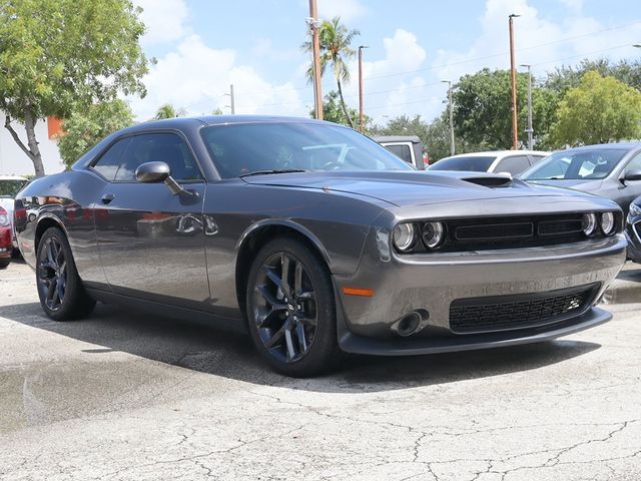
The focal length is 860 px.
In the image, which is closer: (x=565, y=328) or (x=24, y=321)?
(x=565, y=328)

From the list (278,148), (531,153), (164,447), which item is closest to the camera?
(164,447)

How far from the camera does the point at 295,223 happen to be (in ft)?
14.1

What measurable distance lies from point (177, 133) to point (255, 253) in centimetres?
123

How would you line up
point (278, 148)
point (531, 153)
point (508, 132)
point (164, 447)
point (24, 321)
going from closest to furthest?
point (164, 447) → point (278, 148) → point (24, 321) → point (531, 153) → point (508, 132)

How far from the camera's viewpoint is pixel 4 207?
12.2 m

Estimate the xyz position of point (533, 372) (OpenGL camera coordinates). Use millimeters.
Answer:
(1080, -668, -4355)

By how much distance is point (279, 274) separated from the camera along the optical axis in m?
4.45

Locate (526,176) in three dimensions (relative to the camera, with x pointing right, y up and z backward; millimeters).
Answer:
(2437, 753, -10164)

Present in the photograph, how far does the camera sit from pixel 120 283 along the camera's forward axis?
5742mm

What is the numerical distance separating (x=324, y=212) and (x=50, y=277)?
11.2ft

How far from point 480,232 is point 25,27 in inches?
780

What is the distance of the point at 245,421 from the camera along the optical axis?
3699 mm

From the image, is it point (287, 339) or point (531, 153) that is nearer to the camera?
point (287, 339)

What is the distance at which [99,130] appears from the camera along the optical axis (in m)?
41.8

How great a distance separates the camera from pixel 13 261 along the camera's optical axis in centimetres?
1330

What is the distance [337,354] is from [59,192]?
317 cm

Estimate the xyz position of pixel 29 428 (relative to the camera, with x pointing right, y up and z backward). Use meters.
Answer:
(-1.27, -0.82, -3.74)

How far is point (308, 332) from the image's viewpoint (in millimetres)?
4359

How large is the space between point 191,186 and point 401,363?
5.31 ft

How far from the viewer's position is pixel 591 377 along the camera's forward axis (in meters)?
4.23

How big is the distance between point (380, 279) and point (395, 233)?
220 mm

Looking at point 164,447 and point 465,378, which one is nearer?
point 164,447
